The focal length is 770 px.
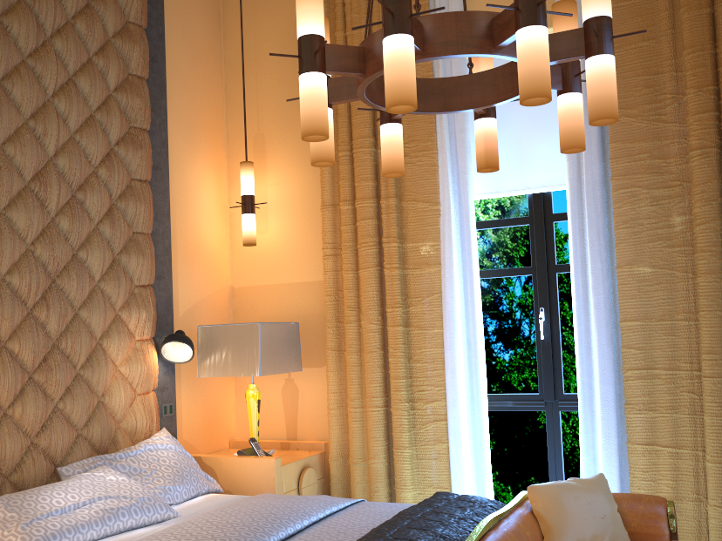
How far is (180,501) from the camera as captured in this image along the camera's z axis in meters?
3.72

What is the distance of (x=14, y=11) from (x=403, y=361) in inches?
104

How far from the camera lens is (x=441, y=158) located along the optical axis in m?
4.45

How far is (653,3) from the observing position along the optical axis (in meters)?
4.05

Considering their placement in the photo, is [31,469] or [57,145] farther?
[57,145]

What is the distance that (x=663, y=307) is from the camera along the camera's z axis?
3.94 meters

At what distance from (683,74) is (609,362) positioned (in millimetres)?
1496

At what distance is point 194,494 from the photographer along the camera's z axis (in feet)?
12.6

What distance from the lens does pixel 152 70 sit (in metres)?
4.45

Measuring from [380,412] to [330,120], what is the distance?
2.15 m

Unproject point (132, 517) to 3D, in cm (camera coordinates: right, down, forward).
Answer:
(-96, 105, 320)

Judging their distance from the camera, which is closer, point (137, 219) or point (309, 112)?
point (309, 112)

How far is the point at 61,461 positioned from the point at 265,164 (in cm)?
234

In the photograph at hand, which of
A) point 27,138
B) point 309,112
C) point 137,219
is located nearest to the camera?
point 309,112

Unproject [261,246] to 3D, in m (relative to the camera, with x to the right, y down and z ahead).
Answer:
(-0.66, -0.15, 5.06)

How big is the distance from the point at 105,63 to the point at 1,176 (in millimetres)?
998

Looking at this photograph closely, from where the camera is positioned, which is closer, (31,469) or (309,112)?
(309,112)

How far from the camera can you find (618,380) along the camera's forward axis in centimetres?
407

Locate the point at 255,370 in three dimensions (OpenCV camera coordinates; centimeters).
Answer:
(-58, 55, 421)

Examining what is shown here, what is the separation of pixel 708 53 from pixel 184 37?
3.00m

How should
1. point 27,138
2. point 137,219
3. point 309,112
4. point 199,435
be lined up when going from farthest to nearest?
point 199,435
point 137,219
point 27,138
point 309,112

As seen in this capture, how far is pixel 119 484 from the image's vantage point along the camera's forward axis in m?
3.38

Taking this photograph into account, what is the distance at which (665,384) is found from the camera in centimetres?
391
